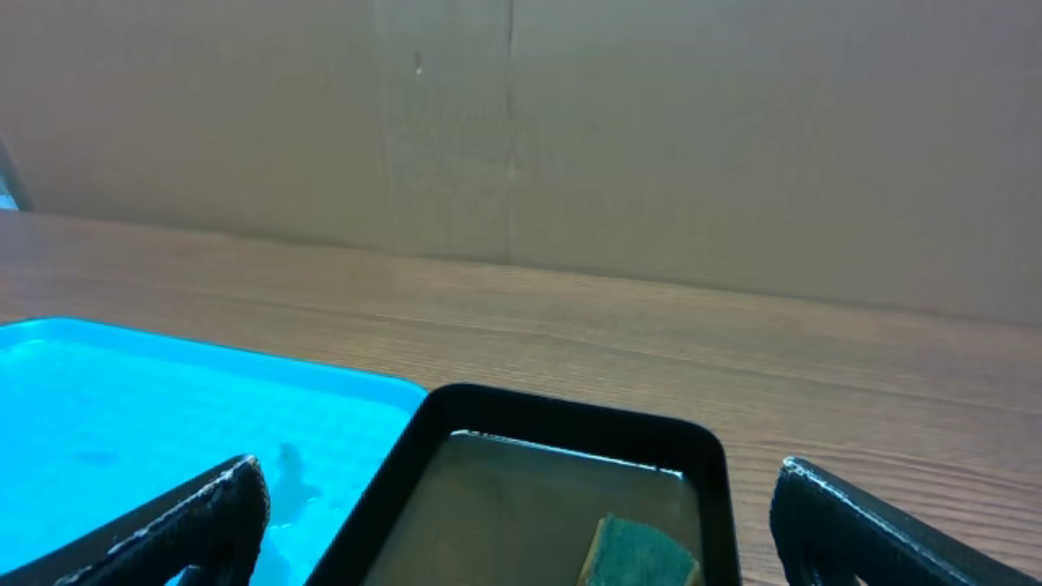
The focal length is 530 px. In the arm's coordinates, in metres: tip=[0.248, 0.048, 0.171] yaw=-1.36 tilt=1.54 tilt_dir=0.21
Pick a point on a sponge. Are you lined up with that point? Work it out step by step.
Sponge: pixel (640, 552)
Where the gripper would land if lowered vertically: below the image
Offset right in the image ≈ 0.065 m
Offset up in the image ≈ 0.104 m
Image right, in the arm's axes = (cos(yaw), sin(yaw)) = (cos(-1.36), sin(-1.36)) = (0.209, -0.978)
Image up, in the arm's axes = (-sin(yaw), cos(yaw)) = (0.978, 0.209)
Move = offset right × image right + offset up × image up = 0.065 × (0.209, -0.978) + 0.104 × (0.978, 0.209) = (0.115, -0.042) m
Goal = tip + move = (0.248, 0.048) + (0.115, -0.042) = (0.363, 0.006) m
Length of the move = √(0.115² + (-0.042)²) = 0.122 m
Lined up (within 0.02 m)? 0.122 ≥ 0.02, so no
